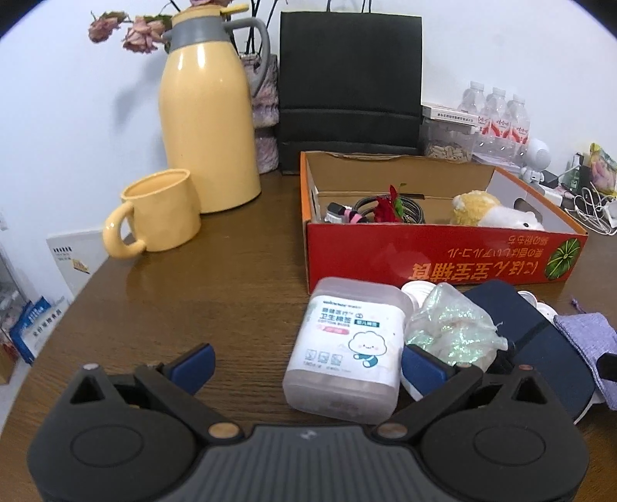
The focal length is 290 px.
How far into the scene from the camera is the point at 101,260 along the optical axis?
2.583ft

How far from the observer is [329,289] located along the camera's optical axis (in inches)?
7.36

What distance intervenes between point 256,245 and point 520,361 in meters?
0.279

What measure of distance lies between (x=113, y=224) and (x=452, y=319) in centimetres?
32.0

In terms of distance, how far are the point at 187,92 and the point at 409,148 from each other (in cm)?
38.6

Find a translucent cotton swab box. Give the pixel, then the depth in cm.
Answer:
(348,347), 15.2 cm

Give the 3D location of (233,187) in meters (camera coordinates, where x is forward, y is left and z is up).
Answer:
(0.381, 0.107, 0.128)

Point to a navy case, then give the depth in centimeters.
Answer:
(540, 347), 14.6 centimeters

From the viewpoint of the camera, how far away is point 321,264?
22.4 centimetres

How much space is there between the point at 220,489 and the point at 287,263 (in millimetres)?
255

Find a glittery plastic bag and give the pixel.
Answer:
(454,333)

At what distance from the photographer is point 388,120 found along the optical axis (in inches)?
17.47

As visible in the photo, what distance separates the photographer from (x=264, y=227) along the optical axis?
351mm

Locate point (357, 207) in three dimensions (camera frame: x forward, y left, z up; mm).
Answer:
(327, -57, 84)

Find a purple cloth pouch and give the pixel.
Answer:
(587,335)

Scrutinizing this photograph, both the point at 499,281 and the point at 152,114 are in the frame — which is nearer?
the point at 499,281

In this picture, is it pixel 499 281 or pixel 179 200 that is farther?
pixel 179 200

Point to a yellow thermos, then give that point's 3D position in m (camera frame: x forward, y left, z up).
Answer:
(208,116), at (0.311, 0.130, 0.210)

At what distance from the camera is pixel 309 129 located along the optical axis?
468 millimetres

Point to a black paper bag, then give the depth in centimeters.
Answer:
(348, 85), 41.4 centimeters

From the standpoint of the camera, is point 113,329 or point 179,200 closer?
point 113,329

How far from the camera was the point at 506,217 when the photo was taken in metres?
0.247

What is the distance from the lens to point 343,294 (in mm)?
182
